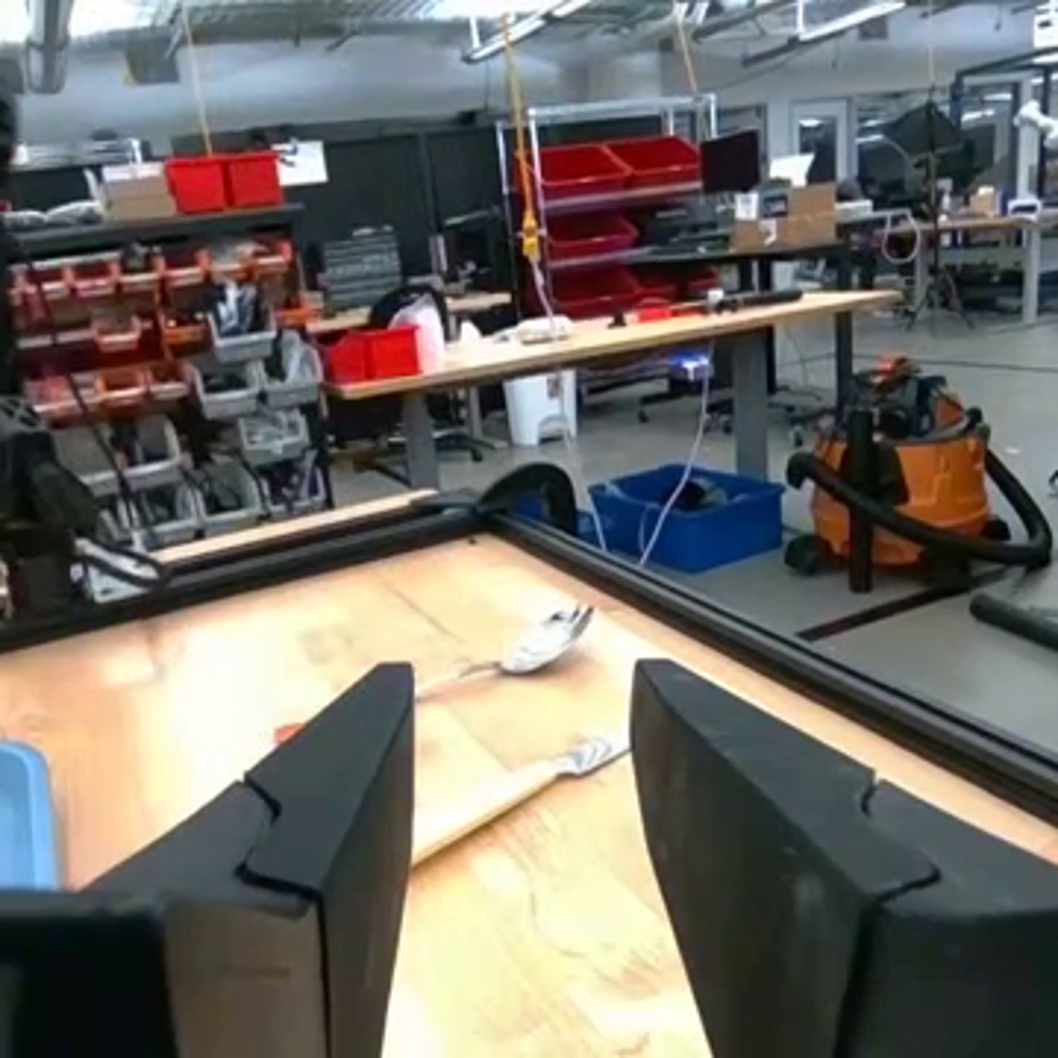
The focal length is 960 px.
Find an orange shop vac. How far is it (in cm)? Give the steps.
Position in the image: (903, 456)
Opposite edges: (918, 368), (918, 571)
Apparent size = 571 - 368 = 203 px
Physical size ≈ 53.1 cm
Depth = focal length · physical size / apparent size = 960 · 53.1 / 203 = 251.1 cm
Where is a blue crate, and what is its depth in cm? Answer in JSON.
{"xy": [721, 533], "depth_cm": 289.8}
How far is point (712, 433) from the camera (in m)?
3.771
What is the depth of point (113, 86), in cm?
480.5
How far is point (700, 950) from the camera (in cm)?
8.5
